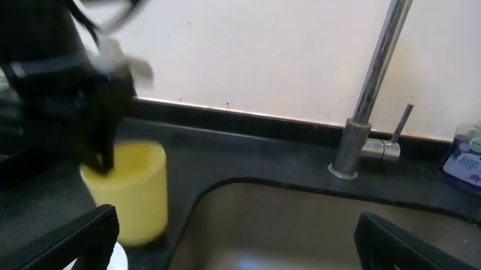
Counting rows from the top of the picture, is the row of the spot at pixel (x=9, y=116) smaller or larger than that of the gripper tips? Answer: smaller
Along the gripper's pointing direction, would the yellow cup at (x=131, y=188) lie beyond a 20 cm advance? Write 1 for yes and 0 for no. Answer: 0
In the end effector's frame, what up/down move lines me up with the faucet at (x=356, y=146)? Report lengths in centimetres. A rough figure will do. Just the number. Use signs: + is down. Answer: 12
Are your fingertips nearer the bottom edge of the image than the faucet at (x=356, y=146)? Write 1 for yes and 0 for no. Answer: 1
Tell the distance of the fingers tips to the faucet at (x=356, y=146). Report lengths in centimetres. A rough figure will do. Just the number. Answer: 33
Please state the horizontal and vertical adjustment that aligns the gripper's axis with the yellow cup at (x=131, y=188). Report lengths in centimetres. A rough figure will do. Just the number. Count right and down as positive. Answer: [-10, 7]
